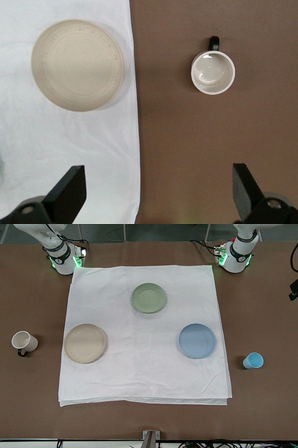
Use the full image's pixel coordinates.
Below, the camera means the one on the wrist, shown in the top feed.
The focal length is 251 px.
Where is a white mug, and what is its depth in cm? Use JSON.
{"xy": [213, 73], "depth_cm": 62.3}
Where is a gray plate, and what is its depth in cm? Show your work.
Location: (77, 73)
Edge pixels: (31, 65), (123, 65)
Size in pixels = 123 - 31 = 92 px
Actual size: about 22.7 cm
Distance from the camera = focal length * actual size / size in pixels = 251 * 22.7 / 92 = 61.9 cm
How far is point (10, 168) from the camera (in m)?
0.677
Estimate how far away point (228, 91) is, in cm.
63.6
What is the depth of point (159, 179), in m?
0.680
